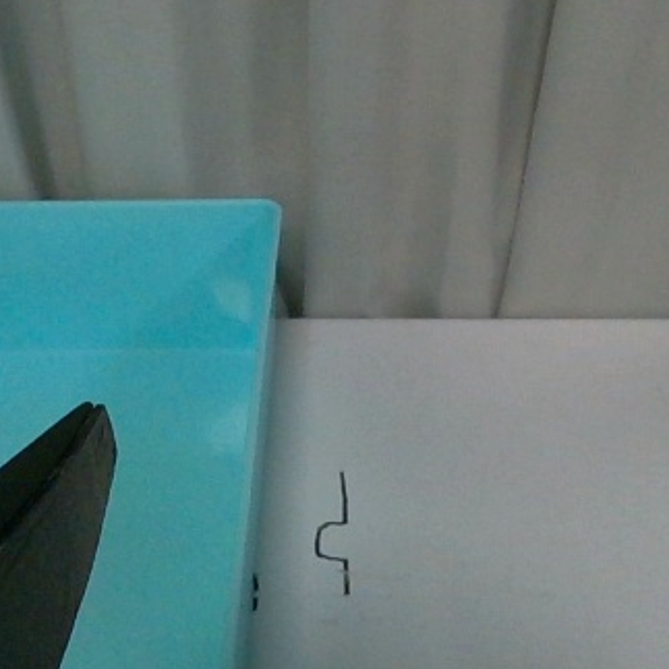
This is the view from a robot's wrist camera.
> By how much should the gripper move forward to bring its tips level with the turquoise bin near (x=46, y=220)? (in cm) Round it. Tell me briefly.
Around 32 centimeters to go.
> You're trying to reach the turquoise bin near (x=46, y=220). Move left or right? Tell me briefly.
From what I can see, left.
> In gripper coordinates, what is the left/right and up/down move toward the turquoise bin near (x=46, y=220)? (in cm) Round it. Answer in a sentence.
Move 18 centimeters to the left and 15 centimeters down.
